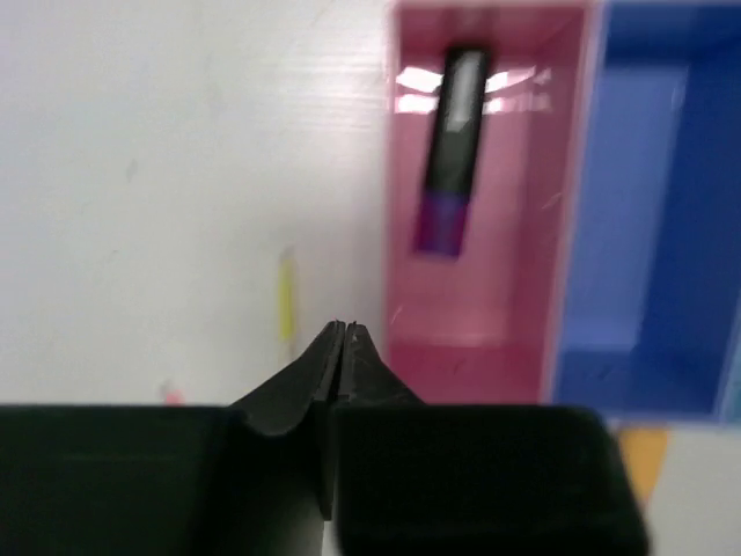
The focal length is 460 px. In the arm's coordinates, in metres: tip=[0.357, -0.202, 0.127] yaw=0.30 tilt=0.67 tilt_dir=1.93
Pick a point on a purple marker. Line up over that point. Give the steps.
Purple marker: pixel (452, 161)
Going straight down, the gripper lands at: (363, 270)
Gap right in the image ≈ 0.044 m
Gap up in the image ≈ 0.058 m
Image right, in the arm's axes = (cos(yaw), sin(yaw)) = (cos(0.30), sin(0.30)) = (0.955, 0.296)
Image up, in the arm's axes = (-sin(yaw), cos(yaw)) = (-0.296, 0.955)
Move = gap right * image right + gap up * image up = 0.044 * (0.955, 0.296) + 0.058 * (-0.296, 0.955) = (0.025, 0.068) m
Goal = tip + move = (0.357, -0.202) + (0.025, 0.068) = (0.382, -0.134) m
Length of the move = sqrt(0.025^2 + 0.068^2) = 0.072 m
Lined up to begin with (within 0.02 m)? 0.072 >= 0.02, so no
